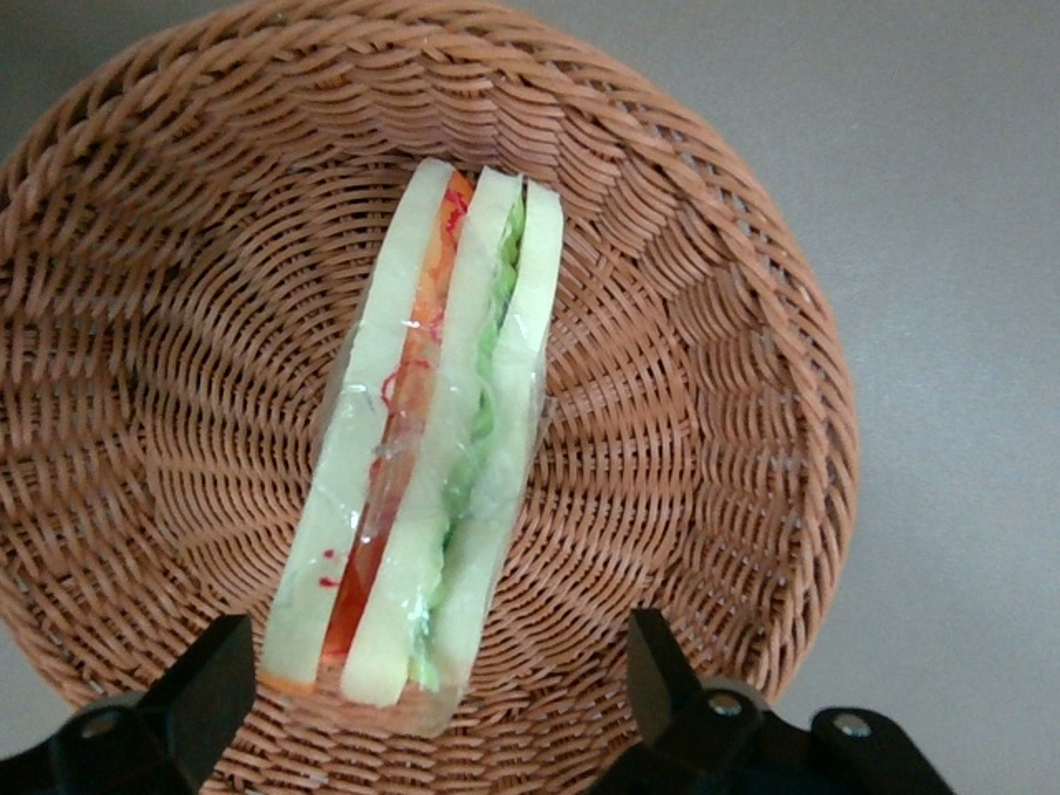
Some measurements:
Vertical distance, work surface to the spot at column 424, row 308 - 0.07 m
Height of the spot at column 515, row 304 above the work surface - 0.06 m
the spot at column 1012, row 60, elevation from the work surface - 0.00 m
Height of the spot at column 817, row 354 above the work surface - 0.06 m
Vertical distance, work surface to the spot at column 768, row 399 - 0.05 m
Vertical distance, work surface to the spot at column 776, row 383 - 0.05 m
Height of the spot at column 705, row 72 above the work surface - 0.00 m
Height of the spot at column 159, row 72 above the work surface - 0.06 m
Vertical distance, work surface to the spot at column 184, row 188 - 0.03 m
